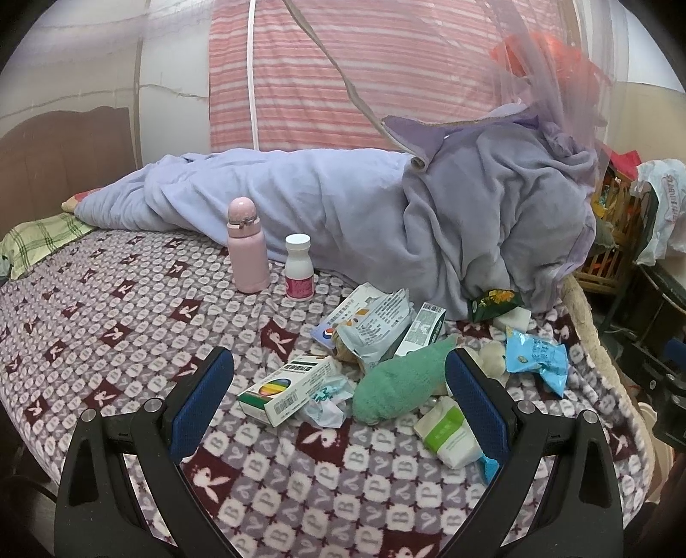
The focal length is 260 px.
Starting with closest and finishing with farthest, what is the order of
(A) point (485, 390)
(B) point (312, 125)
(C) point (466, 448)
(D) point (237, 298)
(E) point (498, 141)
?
(A) point (485, 390) < (C) point (466, 448) < (E) point (498, 141) < (D) point (237, 298) < (B) point (312, 125)

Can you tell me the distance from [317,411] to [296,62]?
5.282ft

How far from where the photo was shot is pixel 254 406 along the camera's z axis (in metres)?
0.219

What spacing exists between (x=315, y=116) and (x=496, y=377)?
1.478m

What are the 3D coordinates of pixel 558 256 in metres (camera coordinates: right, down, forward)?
(0.333, -0.037, 0.300)

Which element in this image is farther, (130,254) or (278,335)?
(130,254)

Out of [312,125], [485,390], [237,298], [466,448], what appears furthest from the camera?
[312,125]

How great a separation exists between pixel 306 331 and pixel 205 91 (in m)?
1.691

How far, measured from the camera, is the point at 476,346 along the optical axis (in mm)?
333

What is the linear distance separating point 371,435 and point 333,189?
1.210ft

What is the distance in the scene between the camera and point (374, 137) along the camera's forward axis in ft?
4.285

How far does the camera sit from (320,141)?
1340mm

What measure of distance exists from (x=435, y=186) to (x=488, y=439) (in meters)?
0.355

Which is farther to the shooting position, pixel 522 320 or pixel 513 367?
pixel 522 320

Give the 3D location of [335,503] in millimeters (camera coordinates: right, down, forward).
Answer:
(-4, 194, 170)

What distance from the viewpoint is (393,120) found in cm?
32.0

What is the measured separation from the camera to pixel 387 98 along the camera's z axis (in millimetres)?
303

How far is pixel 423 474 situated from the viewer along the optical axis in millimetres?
194

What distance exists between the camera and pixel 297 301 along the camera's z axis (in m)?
0.448

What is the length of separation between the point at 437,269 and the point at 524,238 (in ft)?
0.483

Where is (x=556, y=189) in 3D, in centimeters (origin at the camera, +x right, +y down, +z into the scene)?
(30.7, -12.8, 26.2)

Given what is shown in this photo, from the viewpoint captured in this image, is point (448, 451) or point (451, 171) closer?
point (448, 451)

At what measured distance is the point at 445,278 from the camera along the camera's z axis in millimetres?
370
